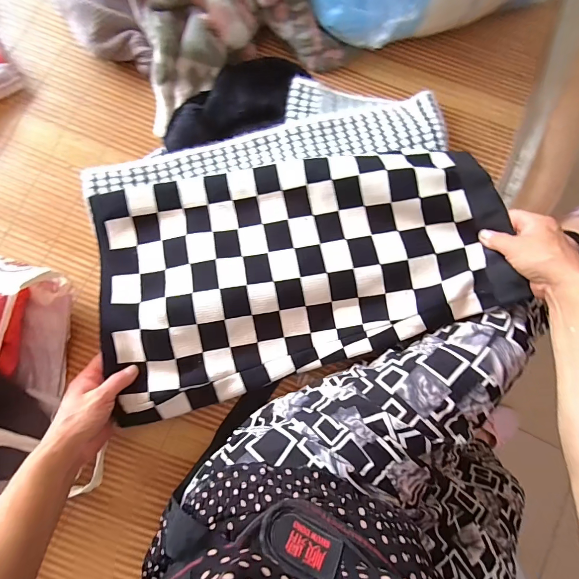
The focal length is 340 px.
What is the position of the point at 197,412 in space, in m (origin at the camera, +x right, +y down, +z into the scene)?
(-0.120, 0.160, 0.442)

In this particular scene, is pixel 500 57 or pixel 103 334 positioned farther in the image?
pixel 500 57

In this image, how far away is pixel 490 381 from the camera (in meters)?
0.35

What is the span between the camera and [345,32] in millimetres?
470

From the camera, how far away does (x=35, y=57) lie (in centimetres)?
50.1

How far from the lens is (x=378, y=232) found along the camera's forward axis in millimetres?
430

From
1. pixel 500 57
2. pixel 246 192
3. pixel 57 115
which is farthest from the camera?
pixel 500 57

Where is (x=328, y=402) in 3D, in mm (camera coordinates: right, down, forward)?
(42, 122, 367)

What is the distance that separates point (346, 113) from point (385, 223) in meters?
0.19

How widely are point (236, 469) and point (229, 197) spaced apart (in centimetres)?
31.5

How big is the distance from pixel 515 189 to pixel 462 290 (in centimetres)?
21.9

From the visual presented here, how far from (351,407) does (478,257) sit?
8.98 inches

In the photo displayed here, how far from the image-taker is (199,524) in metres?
0.30

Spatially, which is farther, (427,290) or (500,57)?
(500,57)

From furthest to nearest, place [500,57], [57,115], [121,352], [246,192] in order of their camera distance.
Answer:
[500,57] → [57,115] → [246,192] → [121,352]

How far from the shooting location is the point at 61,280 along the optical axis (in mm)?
430

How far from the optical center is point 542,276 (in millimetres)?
335

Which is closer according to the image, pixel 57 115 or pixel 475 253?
pixel 475 253

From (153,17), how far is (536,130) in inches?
22.61

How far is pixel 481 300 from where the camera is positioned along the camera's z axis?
0.39 meters

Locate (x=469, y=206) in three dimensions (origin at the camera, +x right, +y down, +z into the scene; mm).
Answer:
(213, -98, 401)

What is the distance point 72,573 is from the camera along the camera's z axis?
0.40 m

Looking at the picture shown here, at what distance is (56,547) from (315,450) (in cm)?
34.7
